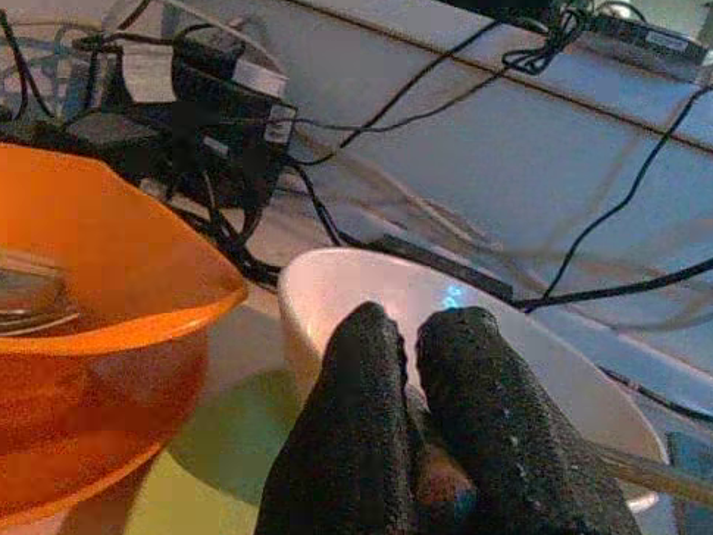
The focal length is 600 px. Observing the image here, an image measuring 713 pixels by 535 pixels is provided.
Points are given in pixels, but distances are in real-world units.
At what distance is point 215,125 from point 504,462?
49.3 cm

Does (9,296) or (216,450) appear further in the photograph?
(9,296)

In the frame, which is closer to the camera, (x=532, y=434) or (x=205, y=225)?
(x=532, y=434)

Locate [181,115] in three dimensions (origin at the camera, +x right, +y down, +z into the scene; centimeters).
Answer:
(-14.7, -12.8, 50.6)

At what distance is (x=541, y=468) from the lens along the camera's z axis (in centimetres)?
6.0

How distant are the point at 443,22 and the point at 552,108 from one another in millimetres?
122

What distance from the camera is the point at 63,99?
58.3cm

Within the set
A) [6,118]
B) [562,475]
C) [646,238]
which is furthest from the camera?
[646,238]

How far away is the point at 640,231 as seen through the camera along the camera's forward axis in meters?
0.465

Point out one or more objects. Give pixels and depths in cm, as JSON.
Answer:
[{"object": "orange bowl", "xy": [53, 253], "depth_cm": 28.2}]

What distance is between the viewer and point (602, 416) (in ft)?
0.807

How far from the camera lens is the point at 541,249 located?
504 mm

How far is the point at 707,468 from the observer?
390 millimetres

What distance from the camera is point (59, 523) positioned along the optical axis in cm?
17.2

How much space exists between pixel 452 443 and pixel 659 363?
1.551ft

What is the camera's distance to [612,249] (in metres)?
0.476

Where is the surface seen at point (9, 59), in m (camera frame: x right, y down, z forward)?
(-0.296, -0.177, 0.514)

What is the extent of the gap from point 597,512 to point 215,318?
0.168 m
